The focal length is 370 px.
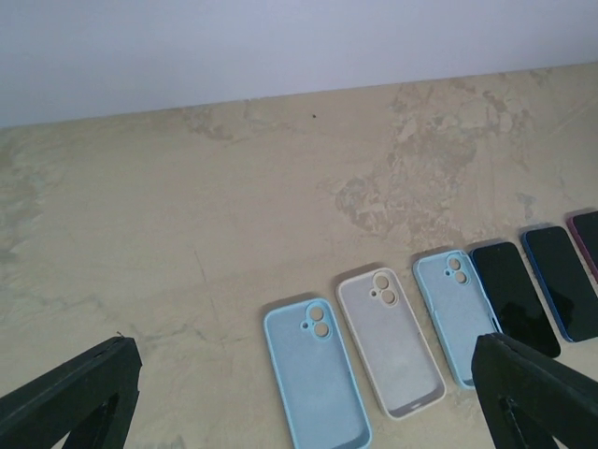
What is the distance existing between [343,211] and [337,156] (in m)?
0.080

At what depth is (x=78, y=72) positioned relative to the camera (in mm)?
376

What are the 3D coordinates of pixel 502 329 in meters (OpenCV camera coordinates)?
(0.238, 0.122, 0.426)

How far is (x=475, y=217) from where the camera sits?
49.1 cm

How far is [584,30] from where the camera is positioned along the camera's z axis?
585mm

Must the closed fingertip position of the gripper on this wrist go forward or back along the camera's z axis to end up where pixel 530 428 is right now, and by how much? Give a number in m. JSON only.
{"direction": "back", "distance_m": 0.017}

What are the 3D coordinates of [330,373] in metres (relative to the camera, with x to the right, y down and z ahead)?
(0.031, 0.152, 0.375)

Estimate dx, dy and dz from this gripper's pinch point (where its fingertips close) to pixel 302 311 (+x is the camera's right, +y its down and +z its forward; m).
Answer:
(0.001, 0.058, 0.299)

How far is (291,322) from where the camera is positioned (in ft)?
1.271

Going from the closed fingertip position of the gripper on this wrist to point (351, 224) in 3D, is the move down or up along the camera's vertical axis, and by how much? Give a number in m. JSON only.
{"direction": "up", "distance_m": 0.035}

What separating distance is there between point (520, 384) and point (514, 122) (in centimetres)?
61.6

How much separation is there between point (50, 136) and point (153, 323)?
25.1cm

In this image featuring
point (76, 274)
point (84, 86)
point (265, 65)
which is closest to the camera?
point (76, 274)

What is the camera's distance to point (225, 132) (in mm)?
465

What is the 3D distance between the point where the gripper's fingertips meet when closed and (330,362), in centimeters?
30.5

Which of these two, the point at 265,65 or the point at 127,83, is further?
the point at 265,65

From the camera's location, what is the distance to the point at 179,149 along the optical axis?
443 millimetres

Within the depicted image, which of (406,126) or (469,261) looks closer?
(469,261)

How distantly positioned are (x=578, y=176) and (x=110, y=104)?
2.207 feet

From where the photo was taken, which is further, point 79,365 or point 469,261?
point 469,261

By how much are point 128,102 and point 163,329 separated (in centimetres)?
26.9

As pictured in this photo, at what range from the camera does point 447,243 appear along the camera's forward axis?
46.6cm

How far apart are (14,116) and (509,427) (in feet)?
1.684

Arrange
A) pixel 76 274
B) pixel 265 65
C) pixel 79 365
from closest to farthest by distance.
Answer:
1. pixel 79 365
2. pixel 76 274
3. pixel 265 65

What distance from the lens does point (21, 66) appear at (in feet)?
1.153

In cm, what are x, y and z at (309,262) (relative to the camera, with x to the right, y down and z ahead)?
(1.1, 4.2, 42.0)

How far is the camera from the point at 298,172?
18.23 inches
